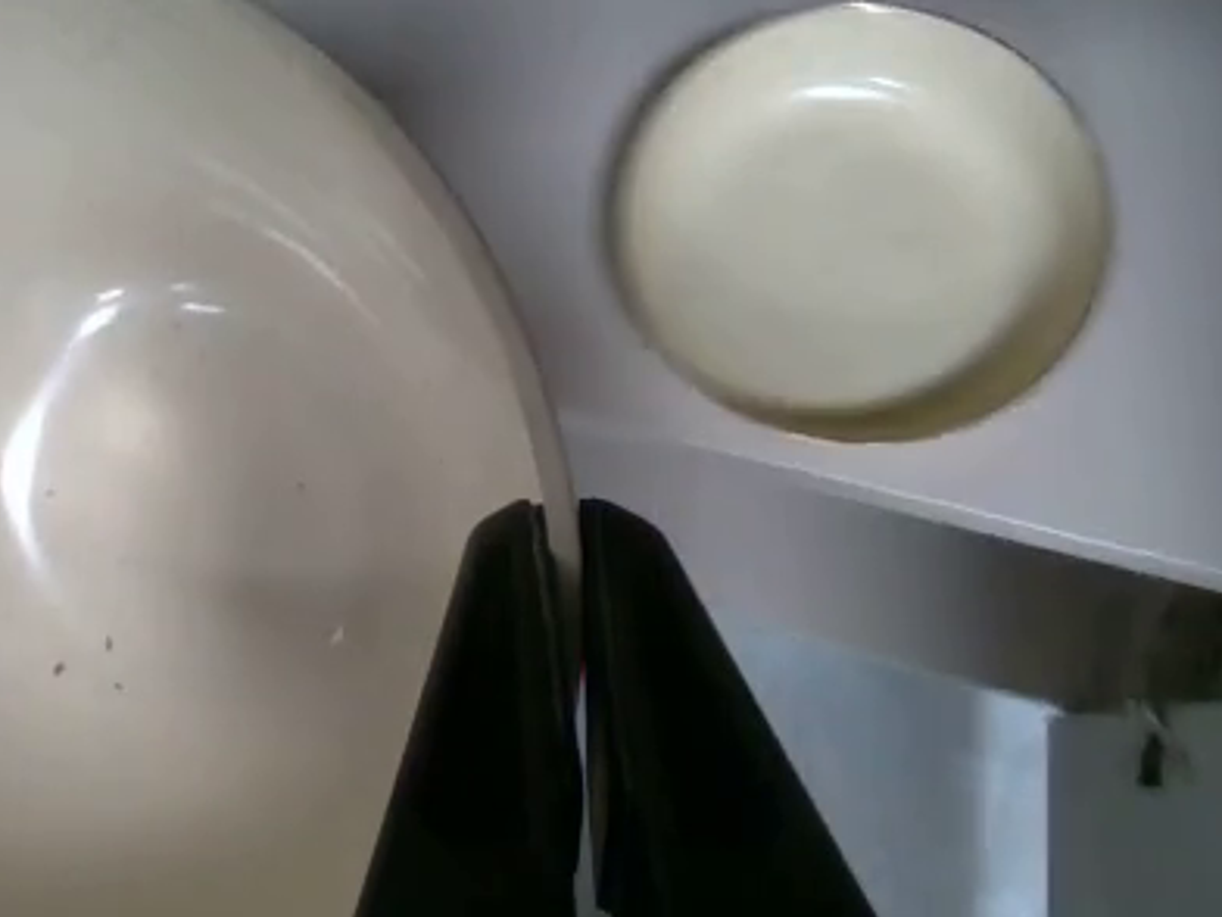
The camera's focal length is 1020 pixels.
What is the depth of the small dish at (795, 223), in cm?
32.7
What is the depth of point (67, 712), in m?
0.186
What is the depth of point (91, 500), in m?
0.185
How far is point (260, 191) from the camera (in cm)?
15.4
